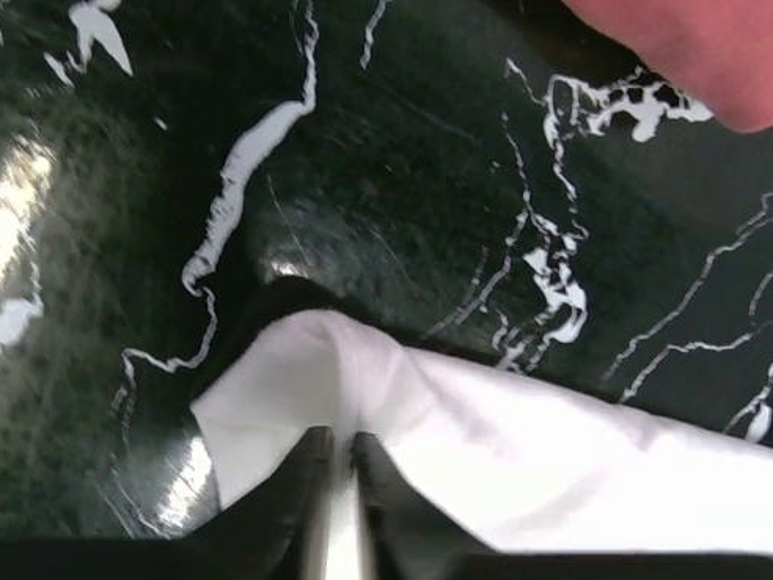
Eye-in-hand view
The white cloth at (x=536, y=466) lies, in relation to the reddish-pink cloth at (x=751, y=51), on the left side of it in the image.
Considering only the image's vertical axis, the way the reddish-pink cloth at (x=751, y=51) lies from the white cloth at (x=536, y=466) is up.
